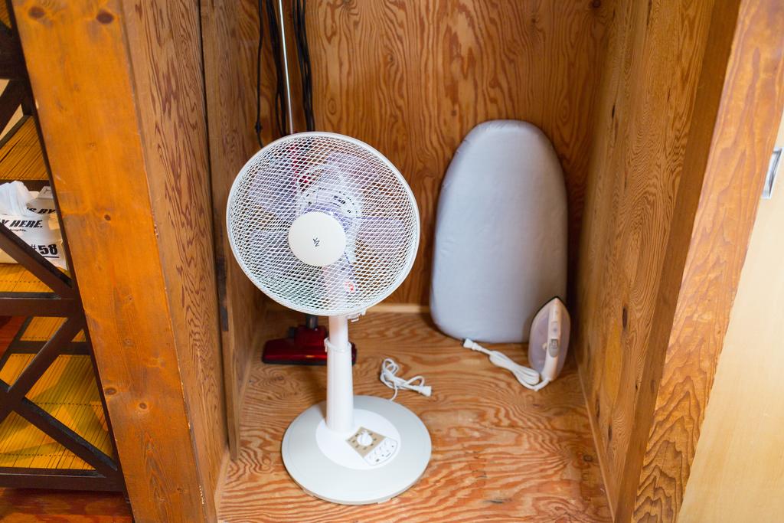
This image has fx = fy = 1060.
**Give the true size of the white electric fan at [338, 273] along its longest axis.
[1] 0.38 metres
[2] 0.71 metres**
[2] 0.71 metres

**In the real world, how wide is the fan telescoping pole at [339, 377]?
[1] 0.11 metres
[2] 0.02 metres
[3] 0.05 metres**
[3] 0.05 metres

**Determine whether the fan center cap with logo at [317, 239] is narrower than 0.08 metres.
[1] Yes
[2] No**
[2] No

